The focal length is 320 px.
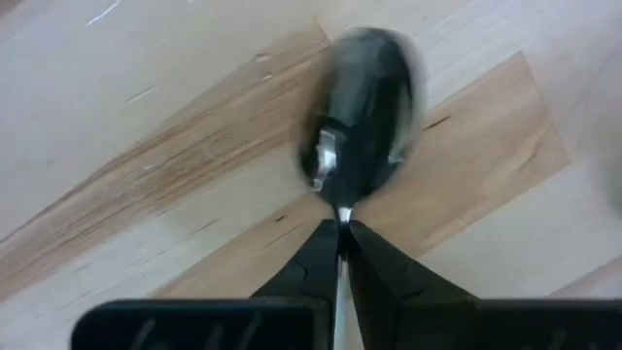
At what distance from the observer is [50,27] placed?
0.084 metres

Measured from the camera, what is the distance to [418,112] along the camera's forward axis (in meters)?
0.095

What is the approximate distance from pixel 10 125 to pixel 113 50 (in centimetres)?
3.9

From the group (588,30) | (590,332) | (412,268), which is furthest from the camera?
(588,30)

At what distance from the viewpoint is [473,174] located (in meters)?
0.102

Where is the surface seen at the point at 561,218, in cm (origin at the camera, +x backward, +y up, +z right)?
(-10.8, -1.4, 8.6)

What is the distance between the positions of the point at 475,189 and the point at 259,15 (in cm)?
8.5

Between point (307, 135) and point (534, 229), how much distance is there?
3.37 inches

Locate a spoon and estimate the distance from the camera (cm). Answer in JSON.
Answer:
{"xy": [362, 111], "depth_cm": 8.9}

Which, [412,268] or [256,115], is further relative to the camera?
[256,115]

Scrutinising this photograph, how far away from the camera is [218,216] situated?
101 mm

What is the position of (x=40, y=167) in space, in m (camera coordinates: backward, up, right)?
(-0.094, 0.003, -0.083)

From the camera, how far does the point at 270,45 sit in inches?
3.47

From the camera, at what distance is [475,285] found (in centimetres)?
11.3

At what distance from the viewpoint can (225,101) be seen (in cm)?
9.2

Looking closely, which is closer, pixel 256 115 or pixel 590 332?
pixel 590 332

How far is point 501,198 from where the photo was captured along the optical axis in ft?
0.343

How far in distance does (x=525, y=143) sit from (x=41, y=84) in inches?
5.74
